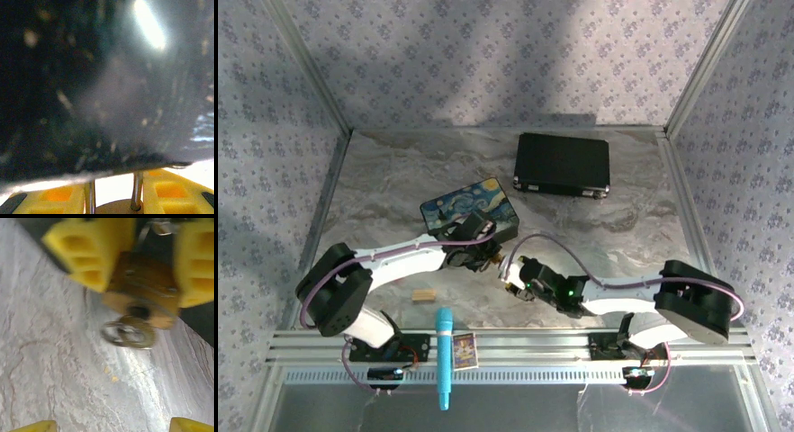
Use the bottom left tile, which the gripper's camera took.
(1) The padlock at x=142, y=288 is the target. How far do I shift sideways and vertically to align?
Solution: right 0 inches, then up 2 inches
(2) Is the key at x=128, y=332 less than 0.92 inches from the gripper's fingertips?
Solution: nope
